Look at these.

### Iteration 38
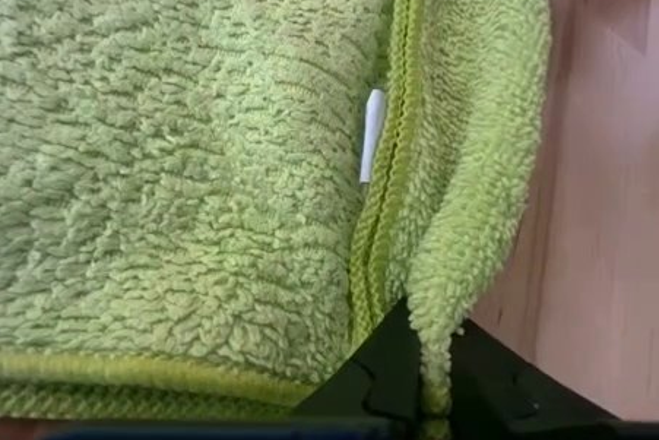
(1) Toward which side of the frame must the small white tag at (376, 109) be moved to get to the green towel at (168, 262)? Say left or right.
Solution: left
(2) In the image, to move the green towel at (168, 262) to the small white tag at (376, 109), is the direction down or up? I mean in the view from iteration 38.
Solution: up
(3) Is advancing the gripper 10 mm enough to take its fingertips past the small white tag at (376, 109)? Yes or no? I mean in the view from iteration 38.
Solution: no

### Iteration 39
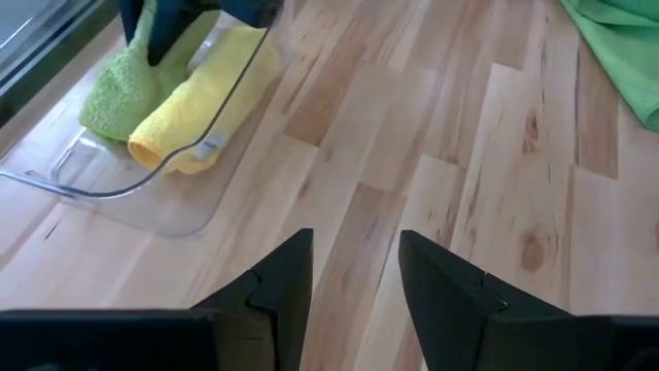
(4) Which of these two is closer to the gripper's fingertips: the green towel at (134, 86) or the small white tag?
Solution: the small white tag
